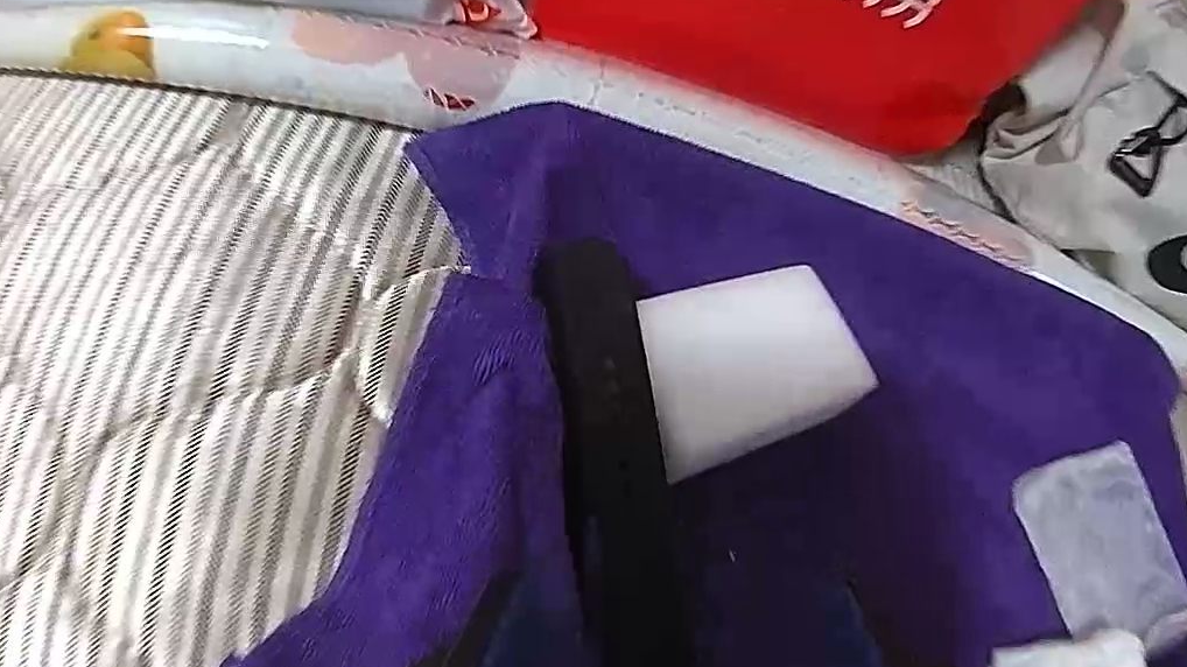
width across the white sponge	54 millimetres.
d(the purple towel at column 880, row 506, the white sponge at column 754, row 373)	78 millimetres.
sensor-to-black strap distance	188 millimetres.
